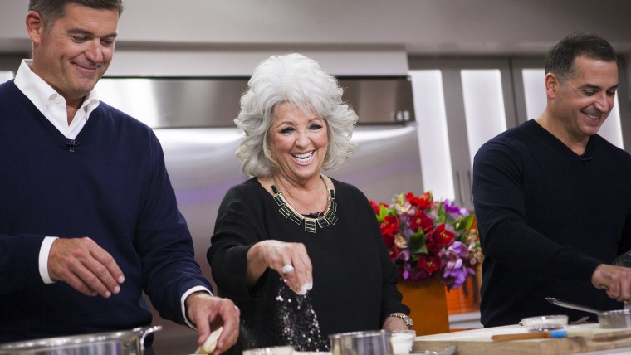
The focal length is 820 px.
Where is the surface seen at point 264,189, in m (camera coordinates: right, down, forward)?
(-0.13, 0.03, 2.04)

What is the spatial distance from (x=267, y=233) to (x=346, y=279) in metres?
0.22

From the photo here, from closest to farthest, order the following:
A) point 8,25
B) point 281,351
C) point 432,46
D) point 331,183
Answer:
point 281,351 < point 331,183 < point 8,25 < point 432,46

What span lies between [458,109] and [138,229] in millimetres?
3236

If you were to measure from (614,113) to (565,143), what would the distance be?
120 inches

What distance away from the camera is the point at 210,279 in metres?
3.96

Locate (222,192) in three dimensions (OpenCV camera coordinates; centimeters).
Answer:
(-45, 7, 398)

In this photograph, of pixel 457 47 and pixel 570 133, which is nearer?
pixel 570 133

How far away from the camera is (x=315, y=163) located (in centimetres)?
206

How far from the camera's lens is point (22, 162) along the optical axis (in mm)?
1716

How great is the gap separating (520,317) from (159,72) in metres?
2.31

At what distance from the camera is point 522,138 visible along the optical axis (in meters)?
2.45

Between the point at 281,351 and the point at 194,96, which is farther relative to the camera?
the point at 194,96

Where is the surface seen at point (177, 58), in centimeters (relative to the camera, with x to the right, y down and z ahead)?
(-67, -58, 399)

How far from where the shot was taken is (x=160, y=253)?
1861 mm

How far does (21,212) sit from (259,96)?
652mm

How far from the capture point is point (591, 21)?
15.9 ft

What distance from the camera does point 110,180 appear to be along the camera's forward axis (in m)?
1.80

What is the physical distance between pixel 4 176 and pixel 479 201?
129cm

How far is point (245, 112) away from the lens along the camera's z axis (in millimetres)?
2090

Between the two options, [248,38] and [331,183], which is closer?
[331,183]

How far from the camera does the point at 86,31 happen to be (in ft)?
5.78

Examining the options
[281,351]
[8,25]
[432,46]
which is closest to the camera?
[281,351]
